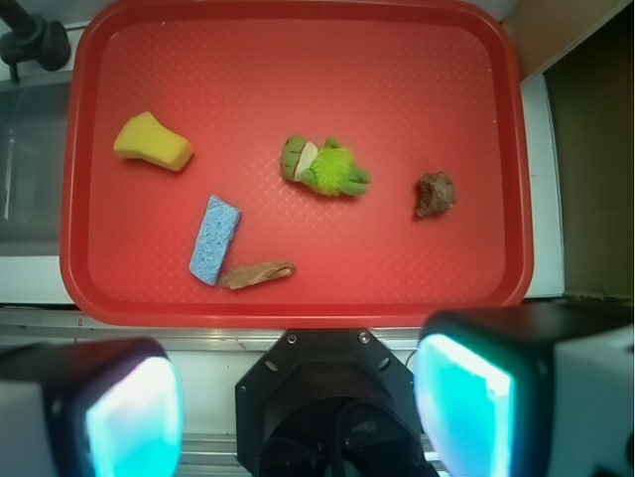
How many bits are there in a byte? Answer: Eight bits
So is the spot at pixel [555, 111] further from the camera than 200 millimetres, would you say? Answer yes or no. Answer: Yes
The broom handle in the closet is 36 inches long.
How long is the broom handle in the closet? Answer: 36 inches
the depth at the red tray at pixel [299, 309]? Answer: 274 millimetres from the camera.
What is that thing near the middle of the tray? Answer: It's a small green toy figure with a fuzzy, bright green body.
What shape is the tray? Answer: The tray is a rectangle with rounded corners.
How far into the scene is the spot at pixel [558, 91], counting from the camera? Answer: I'd say 287 millimetres.
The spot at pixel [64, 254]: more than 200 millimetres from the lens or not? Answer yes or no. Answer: Yes
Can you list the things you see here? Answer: I can see a red tray holding a yellow sponge, a blue sponge, a green toy and two brown pieces, with part of a sink at the left.
